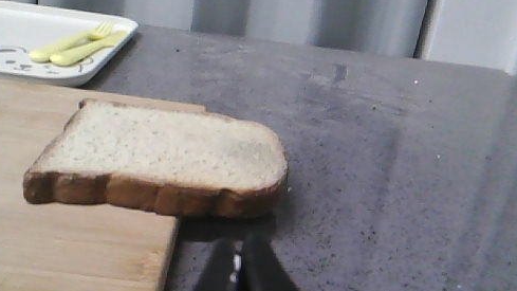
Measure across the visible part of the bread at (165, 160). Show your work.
Actual size ~ 13.6 cm
Edge pixels: (44, 149), (286, 171)
Size in pixels = sqrt((286 - 44)**2 + (171 - 149)**2) = 243 px
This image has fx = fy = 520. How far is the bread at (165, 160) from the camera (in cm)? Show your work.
Distance = focal length * actual size / size in pixels = 520 * 13.6 / 243 = 29.1 cm
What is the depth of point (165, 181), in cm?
27.2
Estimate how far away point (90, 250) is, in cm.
23.9
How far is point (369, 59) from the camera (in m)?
0.71
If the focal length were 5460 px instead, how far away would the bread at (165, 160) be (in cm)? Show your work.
Distance = focal length * actual size / size in pixels = 5460 * 13.6 / 243 = 305.6 cm
